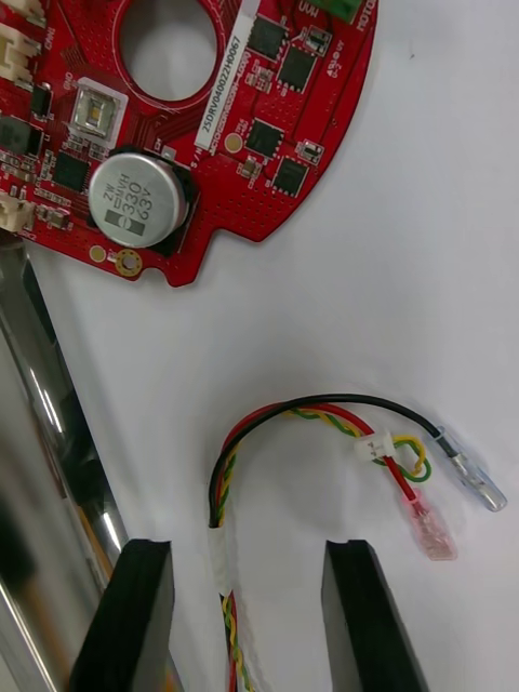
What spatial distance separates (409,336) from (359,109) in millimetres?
48

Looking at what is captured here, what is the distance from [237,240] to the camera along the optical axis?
94 millimetres

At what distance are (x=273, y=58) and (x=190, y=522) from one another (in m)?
0.112

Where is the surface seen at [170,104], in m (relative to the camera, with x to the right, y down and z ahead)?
(-0.016, -0.047, 0.082)

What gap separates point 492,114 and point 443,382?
54 mm

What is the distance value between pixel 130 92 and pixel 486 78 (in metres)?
0.067

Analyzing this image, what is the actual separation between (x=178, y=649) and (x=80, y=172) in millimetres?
141

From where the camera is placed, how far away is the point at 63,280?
10.4 cm

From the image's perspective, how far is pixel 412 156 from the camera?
0.274 ft

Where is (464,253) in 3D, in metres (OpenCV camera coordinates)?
(0.044, -0.019, 0.087)

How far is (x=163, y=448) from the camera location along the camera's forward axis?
113 millimetres

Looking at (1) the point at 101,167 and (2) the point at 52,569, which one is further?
(2) the point at 52,569

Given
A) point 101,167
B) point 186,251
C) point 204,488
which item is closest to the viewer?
point 101,167

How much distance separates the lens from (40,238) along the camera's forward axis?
0.301 feet

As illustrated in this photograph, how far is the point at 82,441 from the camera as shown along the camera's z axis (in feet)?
0.377

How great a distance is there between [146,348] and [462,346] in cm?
7.3

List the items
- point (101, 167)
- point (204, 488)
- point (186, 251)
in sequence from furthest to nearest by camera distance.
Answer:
point (204, 488), point (186, 251), point (101, 167)

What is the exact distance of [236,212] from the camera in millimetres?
90

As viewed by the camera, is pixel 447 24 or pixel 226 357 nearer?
pixel 447 24

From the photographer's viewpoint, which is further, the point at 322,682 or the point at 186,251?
the point at 322,682

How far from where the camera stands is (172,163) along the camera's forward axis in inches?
3.30

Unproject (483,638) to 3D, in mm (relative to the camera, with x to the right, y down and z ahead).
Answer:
(63, 79, 114)

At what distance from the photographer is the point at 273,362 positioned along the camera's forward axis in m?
0.101
